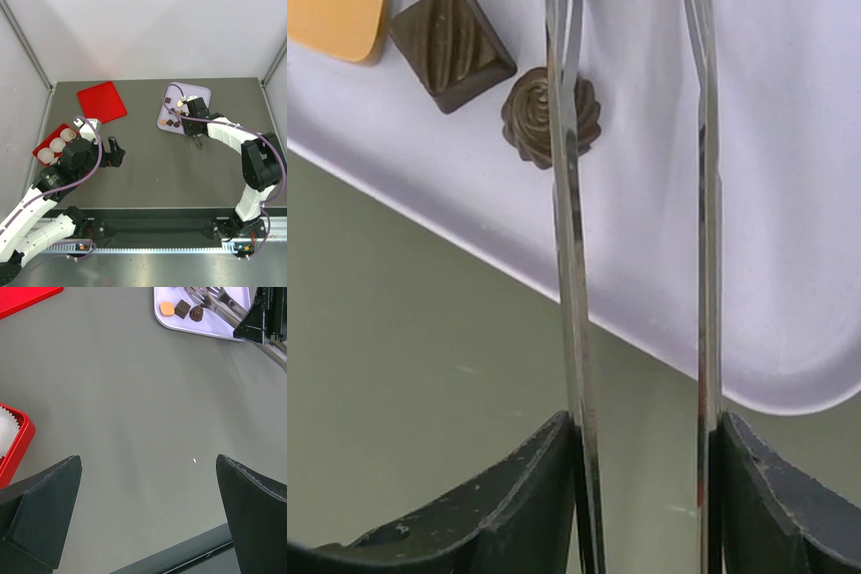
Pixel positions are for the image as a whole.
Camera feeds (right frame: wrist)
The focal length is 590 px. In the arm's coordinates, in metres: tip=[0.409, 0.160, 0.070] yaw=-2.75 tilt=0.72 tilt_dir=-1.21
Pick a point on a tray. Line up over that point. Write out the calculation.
Tray: pixel (855, 206)
Spot straight below the gripper: (643, 380)
Error right in the image ≈ 0.068 m
Error up in the image ≈ 0.059 m
Image right, in the arm's axes = (cos(yaw), sin(yaw)) = (cos(-2.75), sin(-2.75)) = (-0.924, -0.382)
Image up, in the arm's axes = (-sin(yaw), cos(yaw)) = (0.382, -0.924)
Move = error right × image right + error up × image up = 0.068 × (-0.924, -0.382) + 0.059 × (0.382, -0.924) = (-0.040, -0.080) m
Goal = tip + move = (0.409, 0.160) + (-0.040, -0.080) = (0.369, 0.080) m
Distance to move = √((-0.040)² + (-0.080)²) = 0.089 m
Lined up before moving (within 0.02 m)? 0.089 ≥ 0.02, so no
